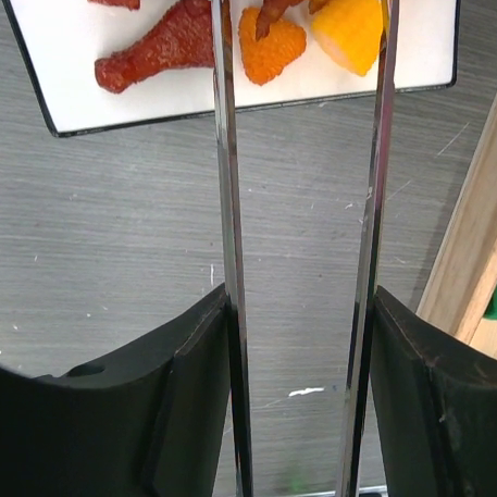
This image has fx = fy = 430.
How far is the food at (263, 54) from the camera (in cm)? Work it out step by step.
Physical span ≈ 3.1 cm
Endpoints: (252, 83), (278, 20)
Apparent span = √((278 − 252)² + (83 − 20)²) = 68 px
Depth = focal length × physical span / apparent span = 430 × 3.1 / 68 = 19.6 cm
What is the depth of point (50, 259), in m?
0.26
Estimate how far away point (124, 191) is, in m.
0.25
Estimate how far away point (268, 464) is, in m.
0.41
